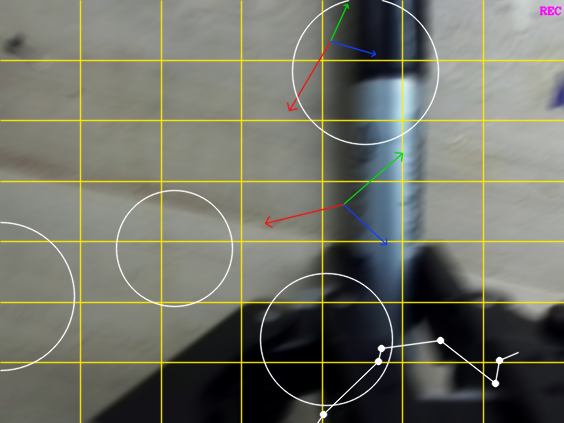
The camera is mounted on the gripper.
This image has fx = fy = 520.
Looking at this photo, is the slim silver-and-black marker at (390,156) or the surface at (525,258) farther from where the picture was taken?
the surface at (525,258)

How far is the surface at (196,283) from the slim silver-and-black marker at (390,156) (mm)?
roughly 74 mm

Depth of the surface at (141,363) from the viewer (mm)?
roughly 170 mm

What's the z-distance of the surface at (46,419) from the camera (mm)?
roughly 168 mm

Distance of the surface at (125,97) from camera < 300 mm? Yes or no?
yes

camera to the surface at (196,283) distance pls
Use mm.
roughly 171 mm

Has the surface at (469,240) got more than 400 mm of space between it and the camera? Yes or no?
no

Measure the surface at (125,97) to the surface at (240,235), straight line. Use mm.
roughly 58 mm

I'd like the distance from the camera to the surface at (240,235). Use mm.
roughly 172 mm

